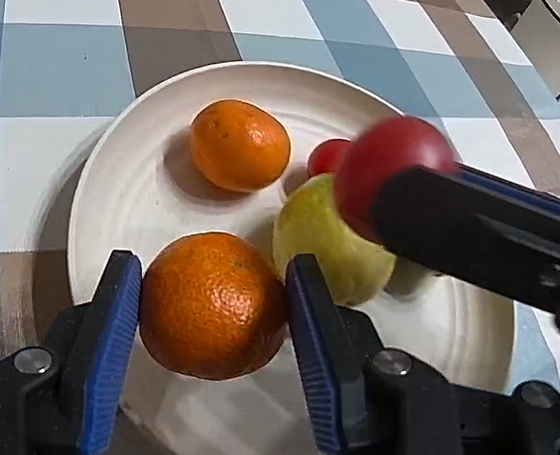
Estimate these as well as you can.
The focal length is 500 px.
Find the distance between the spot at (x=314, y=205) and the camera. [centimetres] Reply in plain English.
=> The camera sees the spot at (x=314, y=205) at a depth of 17.7 cm.
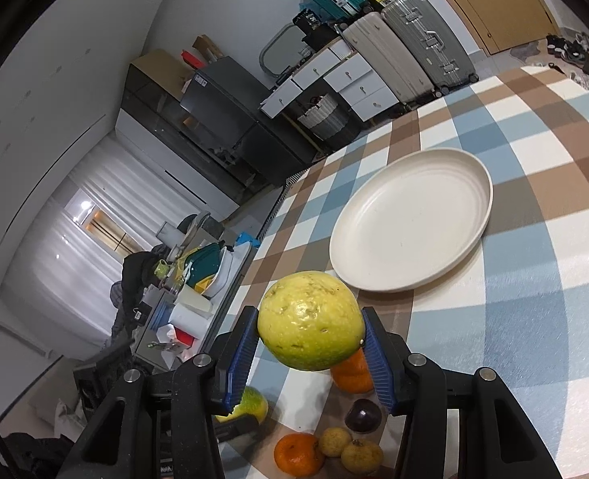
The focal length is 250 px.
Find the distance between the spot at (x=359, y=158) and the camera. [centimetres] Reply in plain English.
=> The camera sees the spot at (x=359, y=158) at a depth of 46.9 cm.
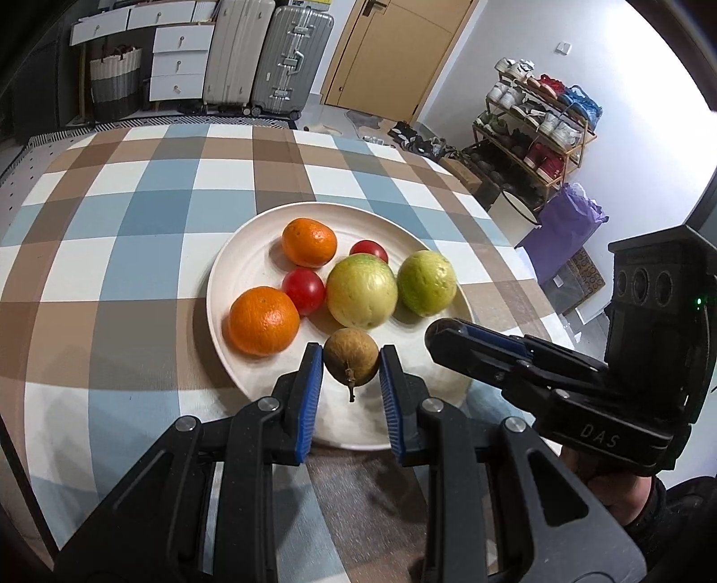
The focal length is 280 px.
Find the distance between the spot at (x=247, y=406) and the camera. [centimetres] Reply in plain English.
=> The camera sees the spot at (x=247, y=406) at a depth of 7.8 cm.
